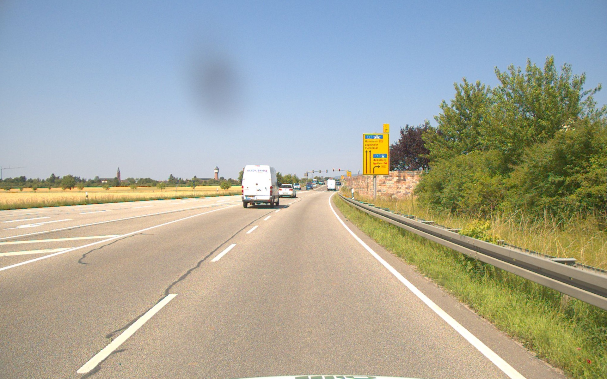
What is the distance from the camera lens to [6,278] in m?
8.06

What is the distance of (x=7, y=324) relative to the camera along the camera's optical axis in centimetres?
552

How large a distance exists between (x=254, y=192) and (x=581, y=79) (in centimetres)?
1851

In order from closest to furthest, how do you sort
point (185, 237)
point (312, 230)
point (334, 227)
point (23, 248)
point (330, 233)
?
point (23, 248) → point (185, 237) → point (330, 233) → point (312, 230) → point (334, 227)

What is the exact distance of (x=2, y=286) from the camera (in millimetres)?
7413

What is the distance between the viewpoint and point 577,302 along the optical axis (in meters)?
5.49

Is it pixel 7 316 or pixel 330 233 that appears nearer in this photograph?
pixel 7 316

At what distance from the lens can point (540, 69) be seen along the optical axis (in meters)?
20.2

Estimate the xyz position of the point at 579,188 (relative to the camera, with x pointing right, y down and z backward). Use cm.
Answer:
(629, 4, -1183)

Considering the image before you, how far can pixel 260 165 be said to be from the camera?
103 ft

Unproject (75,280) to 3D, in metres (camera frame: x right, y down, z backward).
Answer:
(-3.65, 1.40, -7.99)

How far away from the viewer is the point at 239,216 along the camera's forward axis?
80.1ft

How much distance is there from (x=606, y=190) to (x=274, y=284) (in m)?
8.40

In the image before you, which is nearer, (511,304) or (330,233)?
(511,304)

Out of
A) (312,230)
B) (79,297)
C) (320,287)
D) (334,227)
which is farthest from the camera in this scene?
(334,227)

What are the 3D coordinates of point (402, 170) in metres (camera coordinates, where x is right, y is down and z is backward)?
(8.59, -1.43, -46.55)

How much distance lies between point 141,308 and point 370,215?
15252mm

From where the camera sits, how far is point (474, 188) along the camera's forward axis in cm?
2020

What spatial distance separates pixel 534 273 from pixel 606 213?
8034mm

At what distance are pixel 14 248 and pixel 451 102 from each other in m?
24.9

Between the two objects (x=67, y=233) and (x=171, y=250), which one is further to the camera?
(x=67, y=233)

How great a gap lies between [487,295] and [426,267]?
111 inches

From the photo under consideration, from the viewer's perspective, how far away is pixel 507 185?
63.1 feet
